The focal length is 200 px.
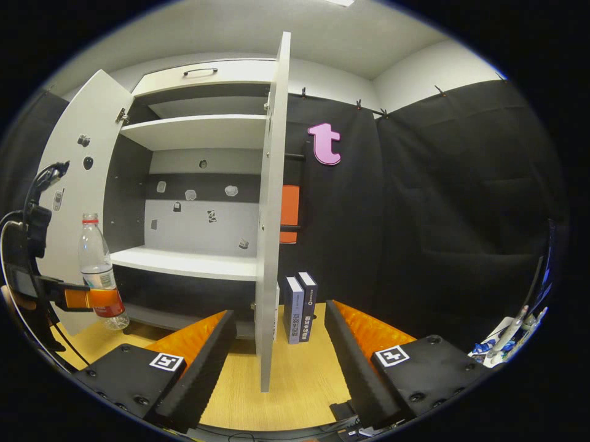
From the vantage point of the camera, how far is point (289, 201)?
2.964 ft

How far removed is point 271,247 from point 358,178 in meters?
0.917

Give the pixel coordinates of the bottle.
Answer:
(100, 276)

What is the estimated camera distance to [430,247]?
74.2cm

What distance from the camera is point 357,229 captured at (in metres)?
0.979

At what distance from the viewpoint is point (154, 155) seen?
602 millimetres

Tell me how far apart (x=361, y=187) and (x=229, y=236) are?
71.9 centimetres

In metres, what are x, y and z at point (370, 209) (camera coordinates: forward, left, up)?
(0.993, -0.403, 0.070)

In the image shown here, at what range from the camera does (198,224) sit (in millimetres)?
664

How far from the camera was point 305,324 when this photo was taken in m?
0.581

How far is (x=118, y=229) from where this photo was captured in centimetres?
42.5

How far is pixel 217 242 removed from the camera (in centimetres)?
68.3

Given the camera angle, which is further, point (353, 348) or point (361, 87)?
point (361, 87)

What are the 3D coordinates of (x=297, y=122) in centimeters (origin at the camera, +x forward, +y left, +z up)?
(95.2, -2.5, 61.1)

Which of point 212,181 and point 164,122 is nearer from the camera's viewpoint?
point 164,122

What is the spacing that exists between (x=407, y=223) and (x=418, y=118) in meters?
0.660

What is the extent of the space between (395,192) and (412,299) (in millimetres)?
630

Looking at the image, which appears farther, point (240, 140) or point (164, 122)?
point (240, 140)
